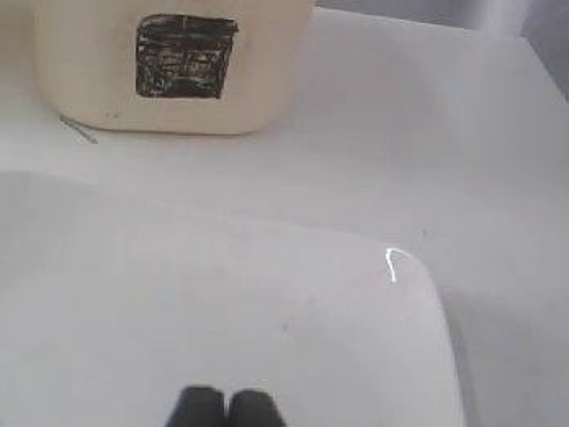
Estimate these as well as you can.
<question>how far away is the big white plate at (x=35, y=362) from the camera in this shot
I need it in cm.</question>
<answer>32.5</answer>
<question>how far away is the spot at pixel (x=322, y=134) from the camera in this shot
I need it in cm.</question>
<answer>54.0</answer>
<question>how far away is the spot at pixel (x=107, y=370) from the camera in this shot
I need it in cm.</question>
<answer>32.8</answer>
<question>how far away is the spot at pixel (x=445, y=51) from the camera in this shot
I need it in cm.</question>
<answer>70.3</answer>
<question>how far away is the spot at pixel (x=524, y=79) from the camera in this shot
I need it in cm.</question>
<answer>67.4</answer>
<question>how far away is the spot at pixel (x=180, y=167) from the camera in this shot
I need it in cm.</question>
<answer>47.8</answer>
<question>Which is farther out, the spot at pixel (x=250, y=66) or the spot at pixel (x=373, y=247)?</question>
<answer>spot at pixel (x=250, y=66)</answer>
